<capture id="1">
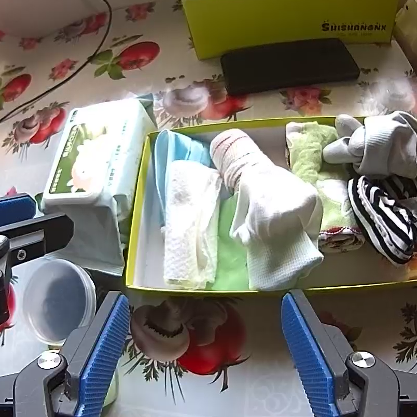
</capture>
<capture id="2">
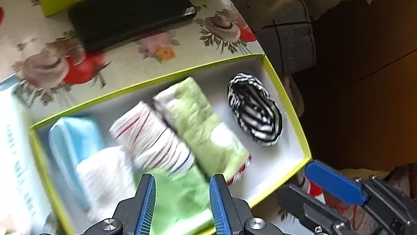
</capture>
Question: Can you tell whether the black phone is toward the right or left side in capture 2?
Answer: Left.

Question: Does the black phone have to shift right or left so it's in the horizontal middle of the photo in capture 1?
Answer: Left.

